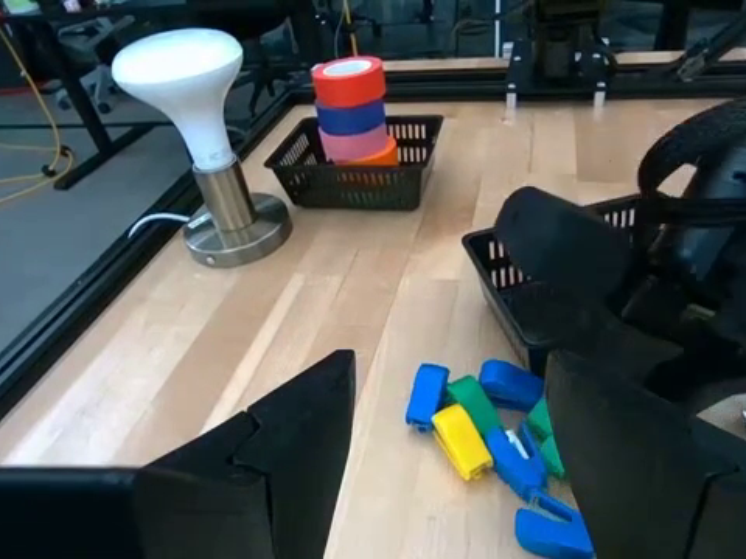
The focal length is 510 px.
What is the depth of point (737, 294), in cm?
18.8
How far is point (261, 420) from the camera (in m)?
0.071
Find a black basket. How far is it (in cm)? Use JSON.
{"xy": [324, 185], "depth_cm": 48.4}
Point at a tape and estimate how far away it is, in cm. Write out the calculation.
Position in the image: (347, 78)
Endpoints: (315, 87), (382, 77)
Apparent span = sqrt((382 - 315)^2 + (87 - 77)^2) = 68 px
True span ≈ 6.0 cm
Distance = focal length * true span / apparent span = 510 * 6.0 / 68 = 45.0 cm
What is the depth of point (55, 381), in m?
0.372
